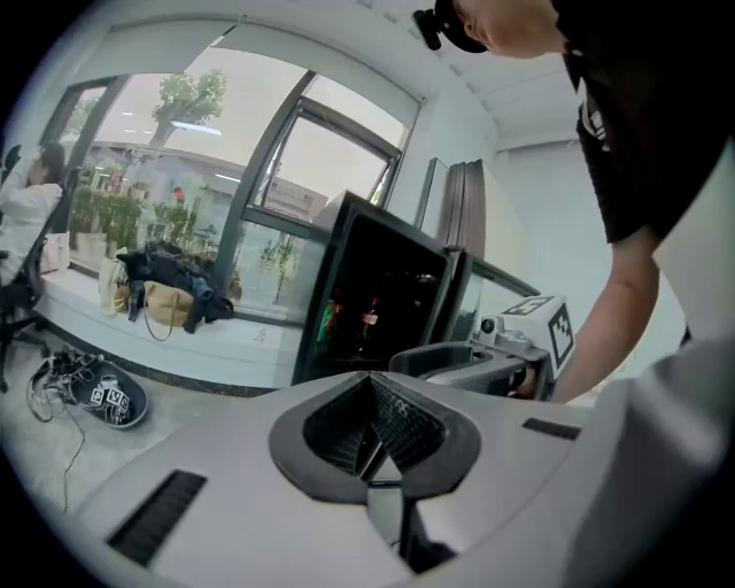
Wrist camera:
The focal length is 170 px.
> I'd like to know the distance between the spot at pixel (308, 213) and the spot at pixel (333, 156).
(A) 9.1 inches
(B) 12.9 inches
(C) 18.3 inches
(C) 18.3 inches
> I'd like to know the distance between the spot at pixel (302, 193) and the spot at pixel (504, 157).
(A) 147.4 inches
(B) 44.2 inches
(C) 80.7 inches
(C) 80.7 inches
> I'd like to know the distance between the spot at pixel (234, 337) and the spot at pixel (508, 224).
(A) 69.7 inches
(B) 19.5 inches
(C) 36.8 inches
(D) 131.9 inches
(A) 69.7 inches
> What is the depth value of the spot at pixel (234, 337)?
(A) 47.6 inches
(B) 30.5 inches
(B) 30.5 inches
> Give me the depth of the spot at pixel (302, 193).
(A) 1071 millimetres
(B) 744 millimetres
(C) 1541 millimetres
(A) 1071 millimetres
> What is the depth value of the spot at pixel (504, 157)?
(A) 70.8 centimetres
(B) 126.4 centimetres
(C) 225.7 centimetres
(B) 126.4 centimetres
